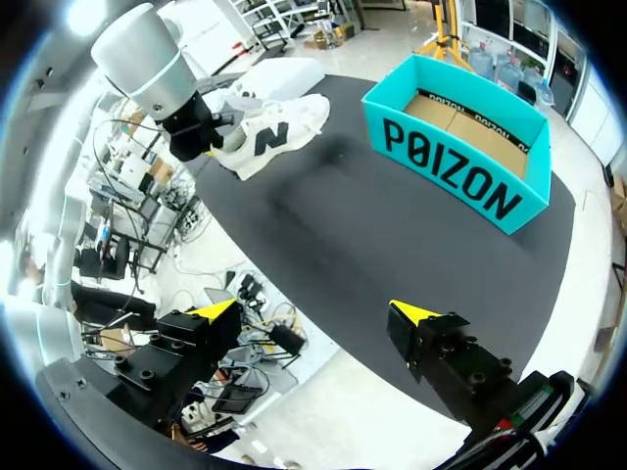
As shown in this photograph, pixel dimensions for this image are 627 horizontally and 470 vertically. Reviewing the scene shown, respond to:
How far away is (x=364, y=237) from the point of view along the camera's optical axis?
42.5 centimetres

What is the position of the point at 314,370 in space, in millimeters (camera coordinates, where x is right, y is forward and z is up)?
(0, 952, -765)

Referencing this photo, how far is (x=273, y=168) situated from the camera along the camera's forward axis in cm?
57.9

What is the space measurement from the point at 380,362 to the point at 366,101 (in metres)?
0.517

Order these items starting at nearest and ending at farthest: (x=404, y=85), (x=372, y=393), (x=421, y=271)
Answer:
(x=421, y=271), (x=404, y=85), (x=372, y=393)

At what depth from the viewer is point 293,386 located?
878 millimetres

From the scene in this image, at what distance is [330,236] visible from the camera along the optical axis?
453 millimetres

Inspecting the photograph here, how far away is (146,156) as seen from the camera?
3.368m

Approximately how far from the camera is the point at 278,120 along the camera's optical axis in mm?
390

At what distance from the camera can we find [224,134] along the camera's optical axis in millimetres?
761

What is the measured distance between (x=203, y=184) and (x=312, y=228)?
19.83 inches

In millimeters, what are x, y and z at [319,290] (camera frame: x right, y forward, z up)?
(10, 424, -125)

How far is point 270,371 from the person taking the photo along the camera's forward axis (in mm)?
867

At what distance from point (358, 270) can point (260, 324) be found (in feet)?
3.100

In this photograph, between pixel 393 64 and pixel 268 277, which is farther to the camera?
pixel 393 64

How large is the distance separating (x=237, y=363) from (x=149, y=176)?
7.662 ft

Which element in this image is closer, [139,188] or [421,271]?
[421,271]

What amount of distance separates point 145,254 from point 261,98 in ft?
8.808

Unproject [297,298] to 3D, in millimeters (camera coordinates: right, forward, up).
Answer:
(-38, 435, -146)

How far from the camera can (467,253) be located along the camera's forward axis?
0.336 m

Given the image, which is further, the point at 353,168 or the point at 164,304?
the point at 164,304

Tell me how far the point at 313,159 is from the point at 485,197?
16.90 inches

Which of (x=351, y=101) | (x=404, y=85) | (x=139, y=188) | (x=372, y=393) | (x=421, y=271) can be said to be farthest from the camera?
(x=139, y=188)
